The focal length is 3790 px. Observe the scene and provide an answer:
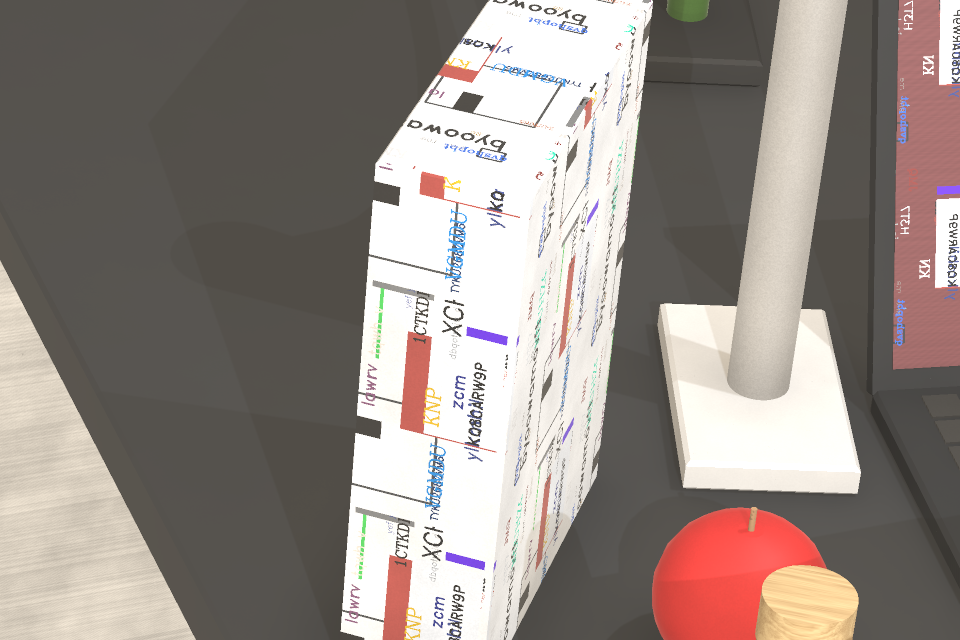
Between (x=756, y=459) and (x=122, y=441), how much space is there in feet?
0.88

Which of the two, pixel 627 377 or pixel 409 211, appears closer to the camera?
pixel 409 211

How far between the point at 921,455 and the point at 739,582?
18.7cm

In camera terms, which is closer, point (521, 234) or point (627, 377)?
point (521, 234)

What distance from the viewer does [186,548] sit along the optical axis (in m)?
1.54

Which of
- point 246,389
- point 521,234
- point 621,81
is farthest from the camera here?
point 246,389

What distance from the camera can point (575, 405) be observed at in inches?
59.84

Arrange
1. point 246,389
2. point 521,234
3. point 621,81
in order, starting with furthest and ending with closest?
1. point 246,389
2. point 621,81
3. point 521,234

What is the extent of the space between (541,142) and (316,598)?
0.24 meters

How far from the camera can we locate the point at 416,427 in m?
1.42

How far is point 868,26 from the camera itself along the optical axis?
1.95 m

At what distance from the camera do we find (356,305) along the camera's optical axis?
5.575 feet

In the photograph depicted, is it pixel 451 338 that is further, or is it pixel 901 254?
pixel 901 254

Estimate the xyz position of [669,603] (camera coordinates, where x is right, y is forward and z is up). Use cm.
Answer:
(7.4, 147.1, -11.0)

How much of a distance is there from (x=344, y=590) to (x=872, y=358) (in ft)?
0.99

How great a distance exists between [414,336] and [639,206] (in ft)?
1.35

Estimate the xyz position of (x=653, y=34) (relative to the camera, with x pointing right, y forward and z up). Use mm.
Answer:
(87, 1897, 143)

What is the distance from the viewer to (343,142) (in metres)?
1.82

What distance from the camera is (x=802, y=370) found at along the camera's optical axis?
1.66m

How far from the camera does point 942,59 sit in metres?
1.63

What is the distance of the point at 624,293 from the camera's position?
172.5 cm

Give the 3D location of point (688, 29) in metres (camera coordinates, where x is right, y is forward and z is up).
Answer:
(0.105, 1.904, 0.146)

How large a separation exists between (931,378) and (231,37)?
16.96 inches
